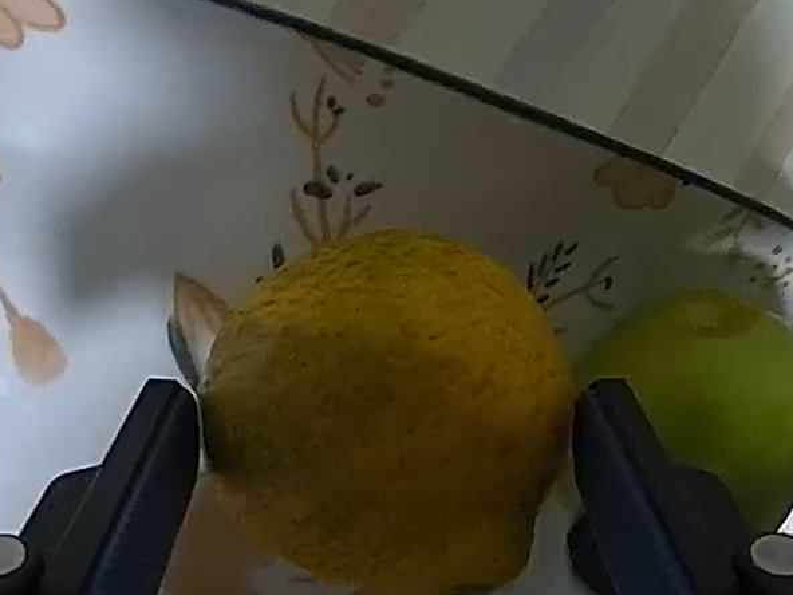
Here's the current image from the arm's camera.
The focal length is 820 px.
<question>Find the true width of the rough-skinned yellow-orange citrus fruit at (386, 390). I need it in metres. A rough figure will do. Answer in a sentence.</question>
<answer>The real width of the rough-skinned yellow-orange citrus fruit at (386, 390) is roughly 0.05 metres.</answer>
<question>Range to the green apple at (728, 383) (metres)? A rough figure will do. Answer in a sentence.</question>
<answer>The green apple at (728, 383) is at a depth of 0.13 metres.</answer>
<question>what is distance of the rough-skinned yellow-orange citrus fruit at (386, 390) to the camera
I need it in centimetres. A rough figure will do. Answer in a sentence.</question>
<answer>Relative to the camera, the rough-skinned yellow-orange citrus fruit at (386, 390) sits at a depth of 10 centimetres.</answer>
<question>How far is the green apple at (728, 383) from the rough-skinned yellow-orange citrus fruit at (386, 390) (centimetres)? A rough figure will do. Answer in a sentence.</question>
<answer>The direct distance between the green apple at (728, 383) and the rough-skinned yellow-orange citrus fruit at (386, 390) works out to 7 centimetres.</answer>
